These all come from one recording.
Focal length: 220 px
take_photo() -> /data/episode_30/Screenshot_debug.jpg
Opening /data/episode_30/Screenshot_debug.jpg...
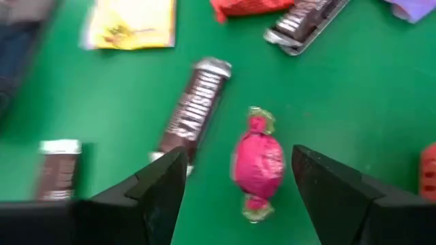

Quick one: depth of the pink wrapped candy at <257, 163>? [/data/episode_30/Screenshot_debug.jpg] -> It's 128 millimeters away.
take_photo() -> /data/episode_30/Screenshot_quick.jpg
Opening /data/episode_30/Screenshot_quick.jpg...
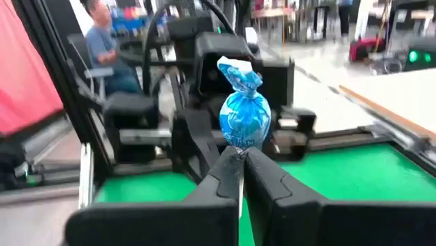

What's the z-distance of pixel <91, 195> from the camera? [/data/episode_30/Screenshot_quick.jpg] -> Approximately 499 millimeters.
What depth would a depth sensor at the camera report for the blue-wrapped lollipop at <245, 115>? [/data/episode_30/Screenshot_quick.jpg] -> The depth is 100 millimeters.
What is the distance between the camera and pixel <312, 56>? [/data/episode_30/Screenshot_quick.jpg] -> Its depth is about 4299 millimeters.
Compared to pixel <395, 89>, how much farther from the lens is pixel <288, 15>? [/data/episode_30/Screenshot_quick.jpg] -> 3741 millimeters farther.
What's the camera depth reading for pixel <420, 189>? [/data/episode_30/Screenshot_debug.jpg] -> Roughly 127 millimeters.
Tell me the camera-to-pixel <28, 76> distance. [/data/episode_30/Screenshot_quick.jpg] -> Depth: 2718 millimeters.
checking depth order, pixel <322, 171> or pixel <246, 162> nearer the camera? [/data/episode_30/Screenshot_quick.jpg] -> That would be pixel <246, 162>.
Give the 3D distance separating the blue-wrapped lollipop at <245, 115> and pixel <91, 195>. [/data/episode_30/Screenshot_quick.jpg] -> ~525 millimeters
